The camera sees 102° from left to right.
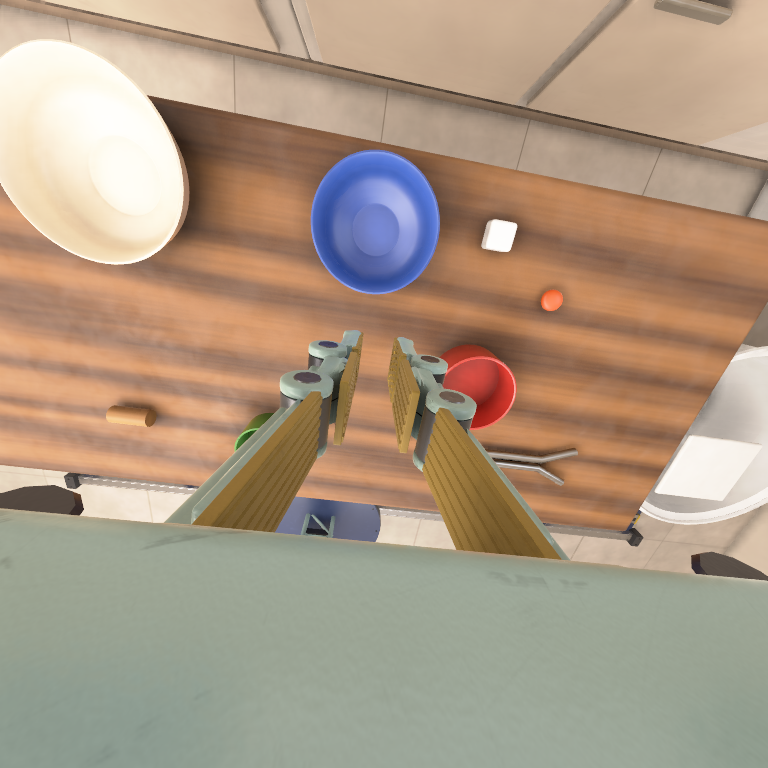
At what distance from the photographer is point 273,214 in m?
0.350

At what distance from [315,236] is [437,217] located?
124 millimetres

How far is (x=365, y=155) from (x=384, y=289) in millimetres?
122

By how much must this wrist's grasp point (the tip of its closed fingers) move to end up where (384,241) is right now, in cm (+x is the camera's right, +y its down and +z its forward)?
(0.6, -15.4, 15.8)

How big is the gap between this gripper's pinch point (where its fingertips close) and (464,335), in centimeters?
24.4

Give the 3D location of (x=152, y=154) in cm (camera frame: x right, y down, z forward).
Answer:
(-23.8, -23.6, 31.9)

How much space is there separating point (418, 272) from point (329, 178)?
0.123 metres

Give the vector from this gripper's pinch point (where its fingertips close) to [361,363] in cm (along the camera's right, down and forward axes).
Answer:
(-2.5, -1.7, 22.2)

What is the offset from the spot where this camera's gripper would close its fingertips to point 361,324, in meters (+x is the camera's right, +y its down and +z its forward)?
(-0.024, -0.066, 0.201)

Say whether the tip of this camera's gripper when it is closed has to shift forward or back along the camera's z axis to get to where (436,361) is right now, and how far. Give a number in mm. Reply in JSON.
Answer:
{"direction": "back", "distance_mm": 28}

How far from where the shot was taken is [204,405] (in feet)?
1.446

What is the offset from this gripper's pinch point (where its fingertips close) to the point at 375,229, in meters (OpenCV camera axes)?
(-0.004, -0.165, 0.153)

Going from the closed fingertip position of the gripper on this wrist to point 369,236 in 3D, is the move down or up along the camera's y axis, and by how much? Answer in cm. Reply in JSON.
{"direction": "up", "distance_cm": 15.8}

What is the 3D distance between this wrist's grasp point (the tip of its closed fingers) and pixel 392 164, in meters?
0.227

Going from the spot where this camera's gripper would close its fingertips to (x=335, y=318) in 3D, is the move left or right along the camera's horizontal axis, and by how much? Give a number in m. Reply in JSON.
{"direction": "left", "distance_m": 0.057}

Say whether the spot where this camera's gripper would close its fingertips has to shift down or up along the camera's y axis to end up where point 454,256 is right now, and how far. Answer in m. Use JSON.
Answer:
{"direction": "up", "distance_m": 0.142}

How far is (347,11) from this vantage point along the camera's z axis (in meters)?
0.637

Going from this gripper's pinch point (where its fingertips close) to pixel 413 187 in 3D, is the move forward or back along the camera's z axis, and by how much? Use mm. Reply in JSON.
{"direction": "forward", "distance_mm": 118}

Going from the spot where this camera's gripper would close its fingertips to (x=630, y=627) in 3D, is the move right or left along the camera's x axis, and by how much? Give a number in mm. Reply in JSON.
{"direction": "right", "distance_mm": 27}

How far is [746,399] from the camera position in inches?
47.53
